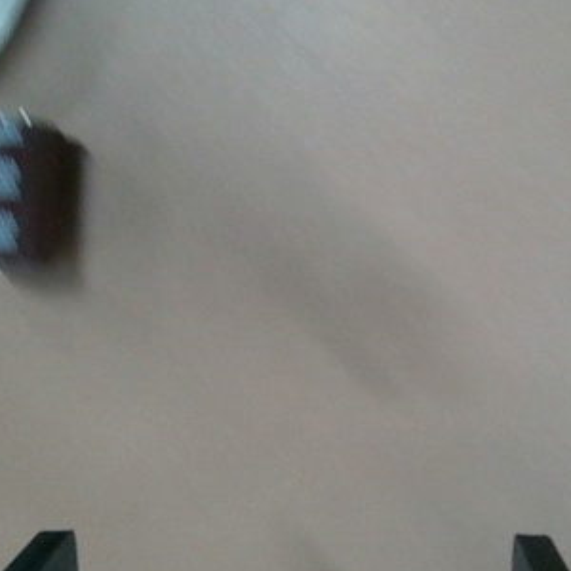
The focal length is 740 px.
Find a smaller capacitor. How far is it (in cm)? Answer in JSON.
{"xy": [16, 158], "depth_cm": 21.8}
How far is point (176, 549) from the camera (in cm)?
25.1
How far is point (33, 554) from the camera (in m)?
0.137
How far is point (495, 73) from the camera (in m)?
0.221
